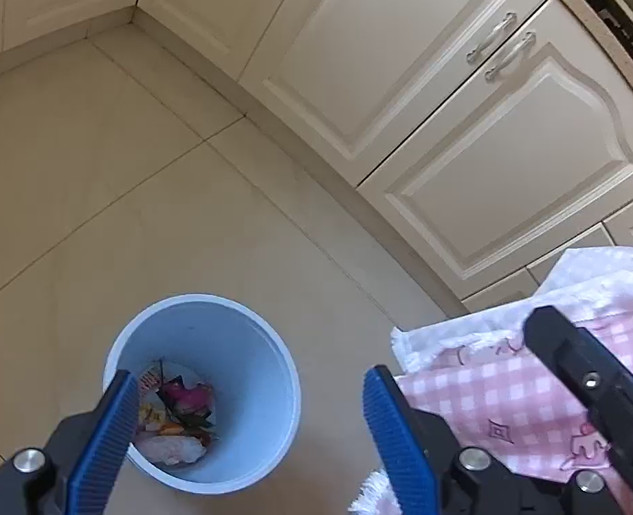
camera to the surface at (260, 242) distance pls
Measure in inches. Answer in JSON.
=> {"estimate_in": 36.3}
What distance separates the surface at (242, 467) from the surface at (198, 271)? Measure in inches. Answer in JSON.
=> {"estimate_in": 16.7}
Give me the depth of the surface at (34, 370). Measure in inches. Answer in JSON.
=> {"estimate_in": 22.0}
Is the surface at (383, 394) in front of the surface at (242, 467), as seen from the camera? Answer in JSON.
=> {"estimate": true}
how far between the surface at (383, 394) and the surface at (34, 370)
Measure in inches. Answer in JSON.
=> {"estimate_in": 26.4}
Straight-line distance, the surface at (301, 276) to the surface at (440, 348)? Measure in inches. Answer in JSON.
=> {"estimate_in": 21.6}
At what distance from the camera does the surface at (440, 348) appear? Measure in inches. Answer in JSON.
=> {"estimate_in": 16.4}
